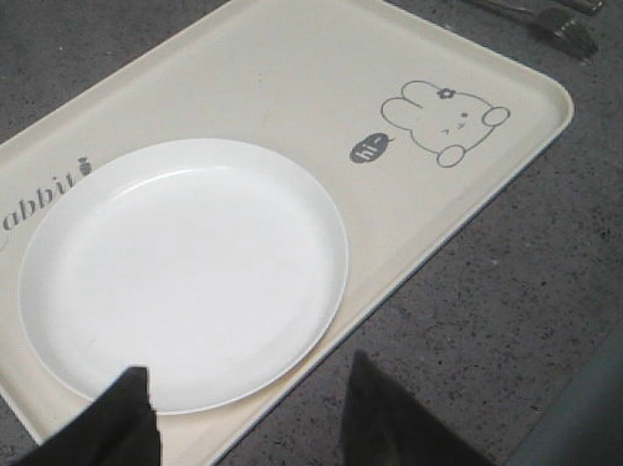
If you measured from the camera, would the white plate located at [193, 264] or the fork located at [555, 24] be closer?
the white plate
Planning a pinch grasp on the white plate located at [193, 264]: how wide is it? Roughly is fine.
approx. 0.18 metres
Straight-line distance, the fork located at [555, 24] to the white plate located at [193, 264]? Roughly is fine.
approx. 0.32 metres
